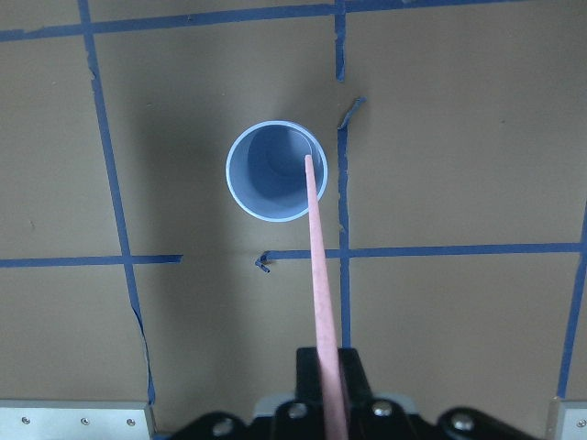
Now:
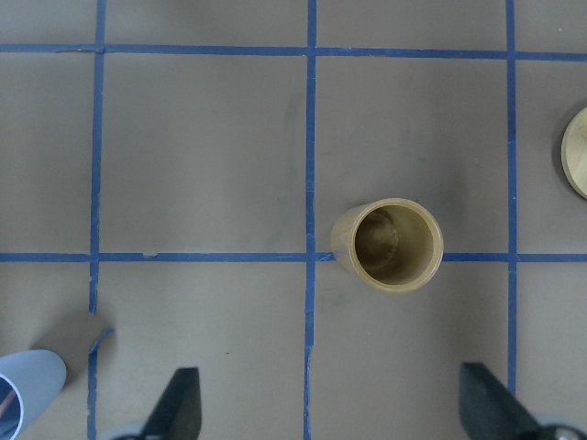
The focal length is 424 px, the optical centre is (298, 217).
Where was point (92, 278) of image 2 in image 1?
[338, 35]
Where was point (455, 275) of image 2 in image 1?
out of view
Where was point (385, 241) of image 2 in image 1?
out of view
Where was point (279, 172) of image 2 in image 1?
out of view
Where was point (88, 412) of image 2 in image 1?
[339, 196]
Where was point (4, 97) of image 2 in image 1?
out of view
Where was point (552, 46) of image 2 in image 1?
out of view
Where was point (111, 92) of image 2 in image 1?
out of view
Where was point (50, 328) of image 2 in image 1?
[292, 102]
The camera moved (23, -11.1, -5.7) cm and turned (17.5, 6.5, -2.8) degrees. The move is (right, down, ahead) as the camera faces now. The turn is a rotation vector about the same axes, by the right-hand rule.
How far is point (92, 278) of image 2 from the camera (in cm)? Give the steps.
Same point in image 1: (338, 35)
Lens distortion: small
Without the rotation = (338, 35) rotated by (-17.5, -6.5, 2.8) degrees = (293, 176)
Parallax in x = 293 - 92 = 201 px
Pixels from centre = 293 - 298 = -5 px
Depth = (focal length * move right - pixels from centre * move ahead) / parallax = (424 * 23 - (-5) * (-5.7)) / 201 = (9752 - 28.5) / 201 = 9723.5 / 201 = 48.4 cm
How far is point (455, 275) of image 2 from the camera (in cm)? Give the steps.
Same point in image 1: out of view, so can't triangulate
Estimated depth ≈ 49.8 cm
